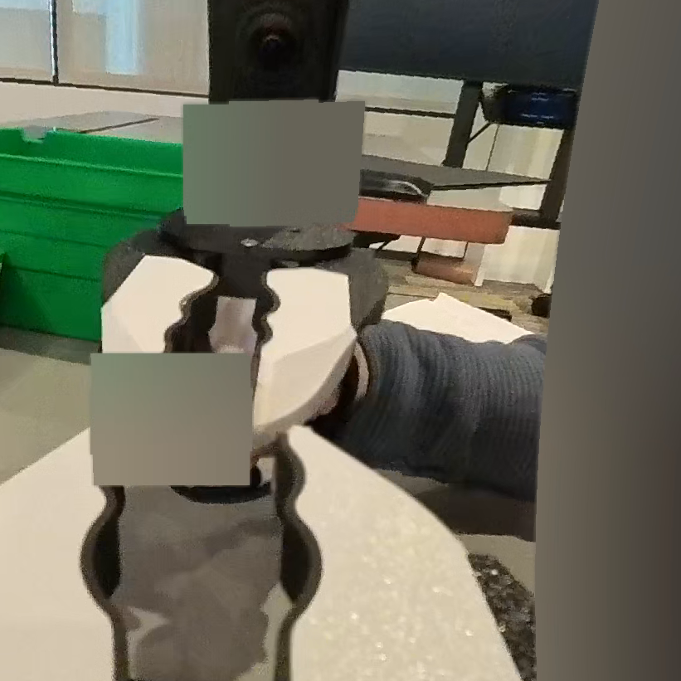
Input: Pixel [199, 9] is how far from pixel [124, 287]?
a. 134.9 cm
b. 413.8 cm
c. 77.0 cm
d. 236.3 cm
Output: b. 413.8 cm
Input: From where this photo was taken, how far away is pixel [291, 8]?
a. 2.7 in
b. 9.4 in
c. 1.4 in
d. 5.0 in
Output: b. 9.4 in
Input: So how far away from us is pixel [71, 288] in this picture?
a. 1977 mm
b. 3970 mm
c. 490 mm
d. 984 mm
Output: c. 490 mm
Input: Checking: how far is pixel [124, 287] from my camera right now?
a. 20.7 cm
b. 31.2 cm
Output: a. 20.7 cm
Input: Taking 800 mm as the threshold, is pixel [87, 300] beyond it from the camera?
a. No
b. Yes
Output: a. No
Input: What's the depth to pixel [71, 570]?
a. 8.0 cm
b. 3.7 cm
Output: a. 8.0 cm
